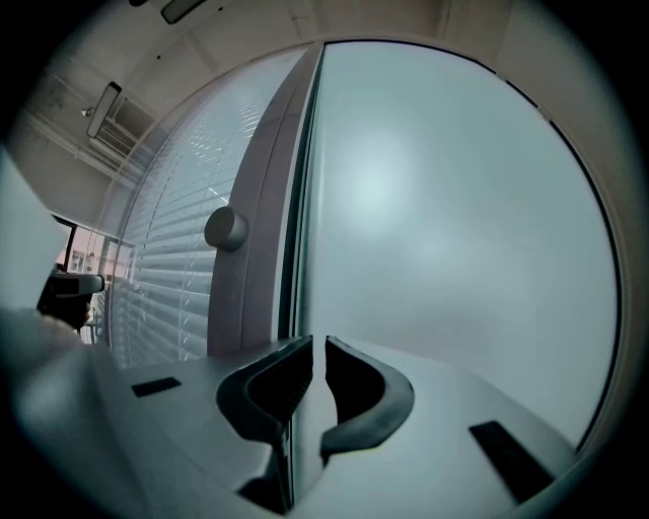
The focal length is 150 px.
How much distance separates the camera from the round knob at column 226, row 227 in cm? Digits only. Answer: 9.8
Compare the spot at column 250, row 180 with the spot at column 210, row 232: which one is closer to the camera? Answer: spot at column 210, row 232
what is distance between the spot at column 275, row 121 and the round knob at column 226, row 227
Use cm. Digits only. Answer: 14.6
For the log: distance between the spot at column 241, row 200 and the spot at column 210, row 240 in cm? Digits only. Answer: 4.5
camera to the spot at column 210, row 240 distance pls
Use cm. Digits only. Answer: 9.6
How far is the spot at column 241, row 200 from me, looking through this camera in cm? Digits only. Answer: 11.8
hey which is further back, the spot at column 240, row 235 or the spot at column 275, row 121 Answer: spot at column 275, row 121
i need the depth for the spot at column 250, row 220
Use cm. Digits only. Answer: 11.3
